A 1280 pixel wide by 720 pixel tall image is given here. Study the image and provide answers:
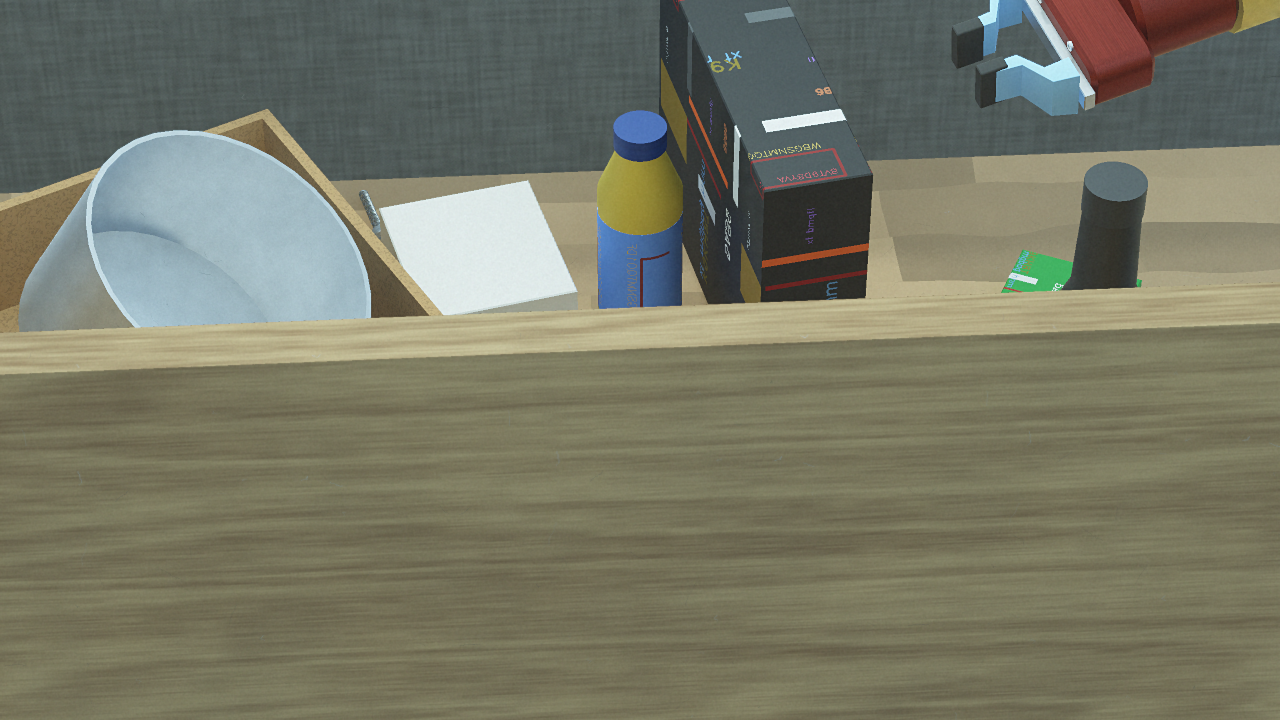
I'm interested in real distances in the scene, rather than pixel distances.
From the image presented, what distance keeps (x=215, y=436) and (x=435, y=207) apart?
34.49 inches

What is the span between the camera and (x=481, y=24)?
7.322ft

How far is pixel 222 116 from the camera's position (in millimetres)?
2270

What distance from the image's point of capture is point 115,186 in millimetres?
1804

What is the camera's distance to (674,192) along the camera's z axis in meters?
1.845

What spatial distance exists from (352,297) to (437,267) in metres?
0.083

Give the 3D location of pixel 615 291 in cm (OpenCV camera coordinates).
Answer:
(-1.4, -3.9, 188.2)

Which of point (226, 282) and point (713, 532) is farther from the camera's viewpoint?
point (226, 282)

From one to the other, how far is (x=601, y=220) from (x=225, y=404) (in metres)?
0.823

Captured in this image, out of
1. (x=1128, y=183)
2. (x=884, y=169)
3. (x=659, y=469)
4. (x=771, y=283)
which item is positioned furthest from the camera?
(x=884, y=169)

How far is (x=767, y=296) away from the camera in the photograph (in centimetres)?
179.7

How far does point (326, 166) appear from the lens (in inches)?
90.77

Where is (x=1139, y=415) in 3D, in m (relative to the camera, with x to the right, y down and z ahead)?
(0.164, 0.018, 1.076)

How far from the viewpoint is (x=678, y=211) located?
72.97 inches

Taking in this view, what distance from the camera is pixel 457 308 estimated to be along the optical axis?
1.858 meters

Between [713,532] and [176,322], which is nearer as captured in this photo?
[713,532]

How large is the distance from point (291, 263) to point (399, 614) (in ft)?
2.490

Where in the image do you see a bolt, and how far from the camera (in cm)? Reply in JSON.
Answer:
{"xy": [371, 212], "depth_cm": 198.5}
